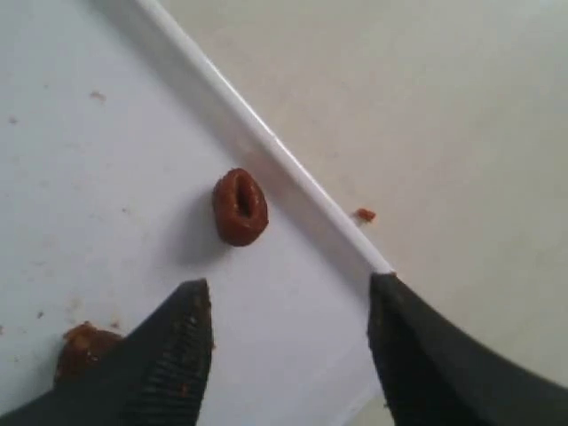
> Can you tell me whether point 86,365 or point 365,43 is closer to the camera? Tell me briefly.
The nearer one is point 86,365.
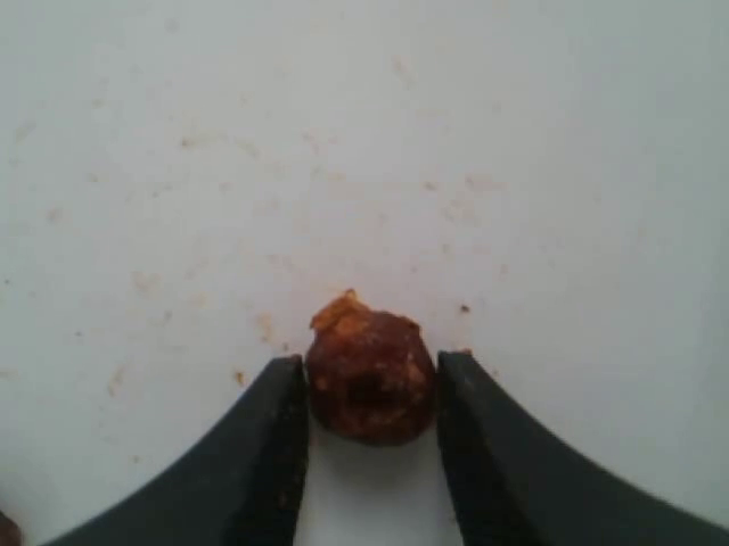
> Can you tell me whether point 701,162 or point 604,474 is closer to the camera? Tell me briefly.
The nearer one is point 604,474.
